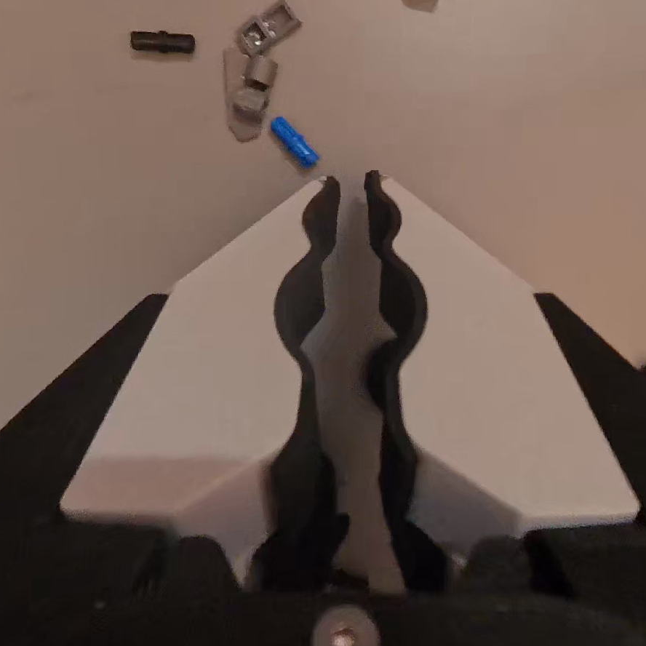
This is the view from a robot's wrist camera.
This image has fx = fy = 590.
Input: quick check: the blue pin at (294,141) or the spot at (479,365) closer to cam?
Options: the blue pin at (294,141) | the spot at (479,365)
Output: the spot at (479,365)
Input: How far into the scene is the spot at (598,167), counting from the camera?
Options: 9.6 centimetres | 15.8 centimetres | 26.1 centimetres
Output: 15.8 centimetres
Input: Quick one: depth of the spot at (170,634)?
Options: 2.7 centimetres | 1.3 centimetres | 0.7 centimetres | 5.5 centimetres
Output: 5.5 centimetres
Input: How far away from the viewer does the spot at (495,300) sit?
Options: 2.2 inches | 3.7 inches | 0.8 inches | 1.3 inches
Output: 3.7 inches
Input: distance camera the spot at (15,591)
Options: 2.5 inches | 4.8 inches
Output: 2.5 inches
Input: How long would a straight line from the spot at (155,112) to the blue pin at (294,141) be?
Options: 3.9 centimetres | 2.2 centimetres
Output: 3.9 centimetres
